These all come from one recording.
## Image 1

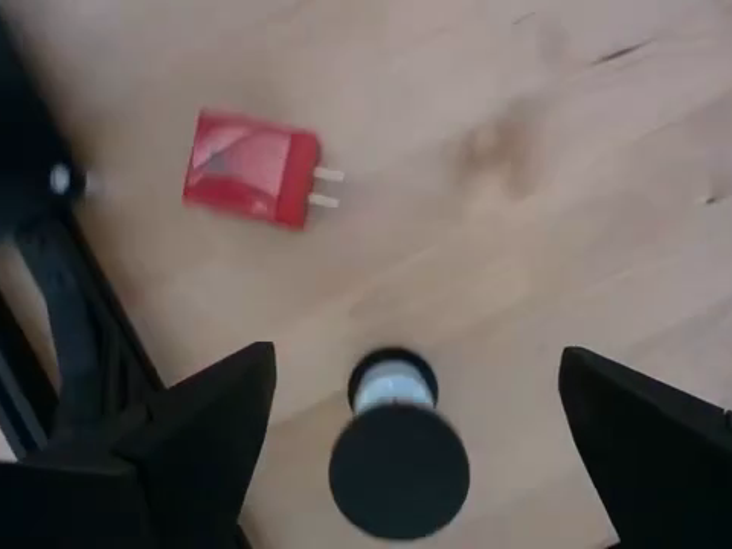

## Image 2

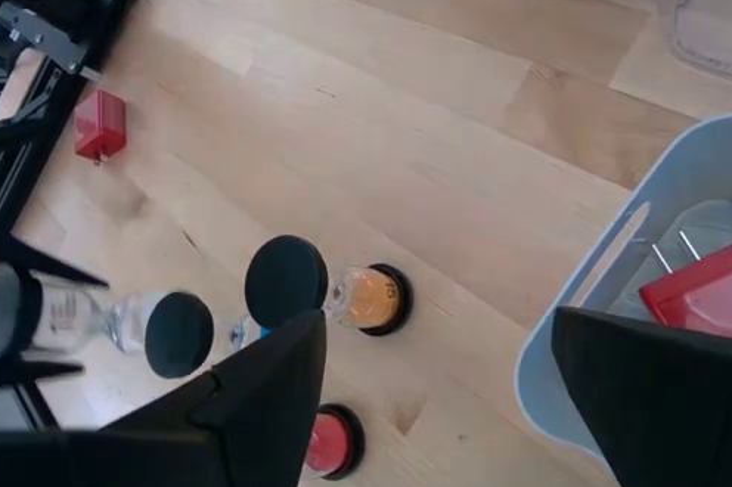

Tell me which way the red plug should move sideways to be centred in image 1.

right

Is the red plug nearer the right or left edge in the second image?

left

